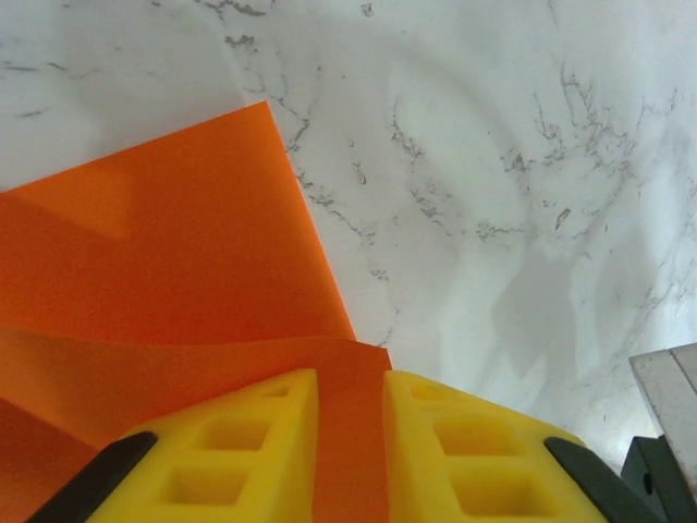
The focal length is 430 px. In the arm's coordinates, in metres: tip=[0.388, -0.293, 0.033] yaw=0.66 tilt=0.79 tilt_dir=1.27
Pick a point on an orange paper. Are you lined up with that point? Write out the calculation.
Orange paper: at (163, 239)
Spot straight below the gripper: (336, 385)
Offset right in the picture ≈ -0.034 m
Offset up in the picture ≈ 0.035 m
Picture right, in the arm's axes = (cos(yaw), sin(yaw)) = (cos(0.66), sin(0.66)) = (0.790, 0.613)
Picture up, in the arm's axes = (-sin(yaw), cos(yaw)) = (-0.613, 0.790)
Move = offset right × picture right + offset up × picture up = -0.034 × (0.790, 0.613) + 0.035 × (-0.613, 0.790) = (-0.048, 0.007) m
New position = tip + move = (0.388, -0.293) + (-0.048, 0.007) = (0.340, -0.286) m
Length of the move = √((-0.048)² + 0.007²) = 0.049 m
Lined up (within 0.02 m)? 0.049 ≥ 0.02, so no
